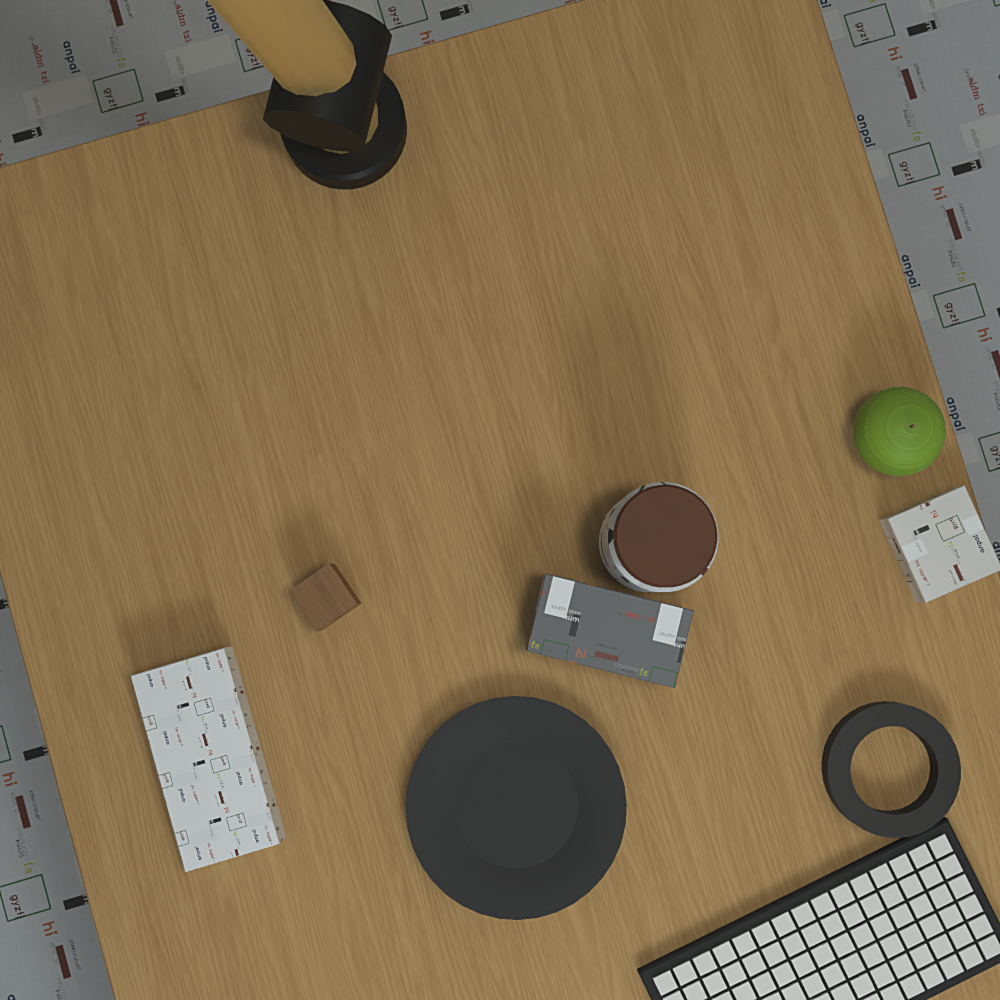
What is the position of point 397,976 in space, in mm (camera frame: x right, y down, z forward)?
(-90, 417, 1224)

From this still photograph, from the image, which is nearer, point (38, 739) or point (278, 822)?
point (278, 822)

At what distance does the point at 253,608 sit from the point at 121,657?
0.409 feet

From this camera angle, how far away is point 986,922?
47.61 inches

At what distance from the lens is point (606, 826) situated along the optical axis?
4.001 ft

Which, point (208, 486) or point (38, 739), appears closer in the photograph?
point (208, 486)

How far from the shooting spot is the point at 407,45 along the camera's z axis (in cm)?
224.0

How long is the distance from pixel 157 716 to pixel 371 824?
0.209 meters

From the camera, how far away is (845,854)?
123.0cm

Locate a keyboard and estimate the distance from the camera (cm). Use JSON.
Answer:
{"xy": [849, 934], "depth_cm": 121.2}

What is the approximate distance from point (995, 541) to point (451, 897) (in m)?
1.300

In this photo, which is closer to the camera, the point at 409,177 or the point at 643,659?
the point at 643,659

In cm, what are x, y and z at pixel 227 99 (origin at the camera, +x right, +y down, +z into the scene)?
(-43.5, -63.9, 223.5)

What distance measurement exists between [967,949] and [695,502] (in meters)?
0.468

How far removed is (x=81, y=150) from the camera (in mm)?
1274

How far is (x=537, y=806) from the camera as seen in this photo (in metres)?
1.230

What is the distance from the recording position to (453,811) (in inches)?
48.40

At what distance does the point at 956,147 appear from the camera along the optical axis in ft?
7.306

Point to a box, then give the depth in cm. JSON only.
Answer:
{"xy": [940, 544], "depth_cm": 121.9}
